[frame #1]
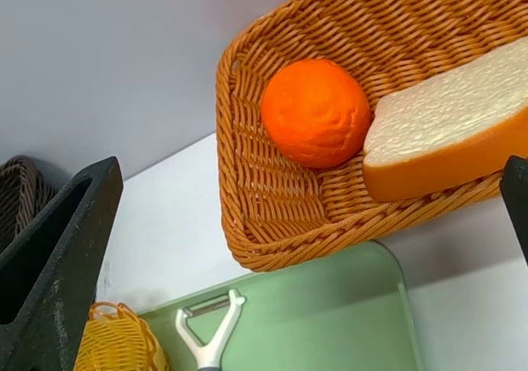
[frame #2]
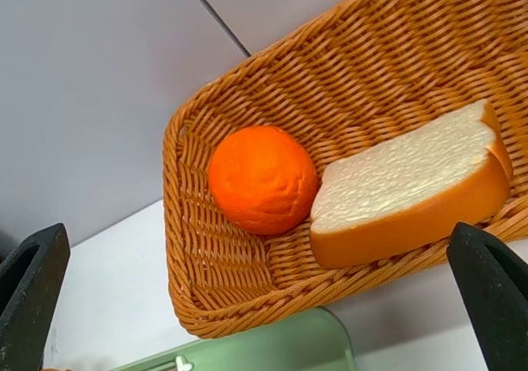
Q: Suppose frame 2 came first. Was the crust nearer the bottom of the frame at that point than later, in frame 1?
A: Yes.
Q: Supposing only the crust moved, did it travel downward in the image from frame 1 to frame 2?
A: Yes.
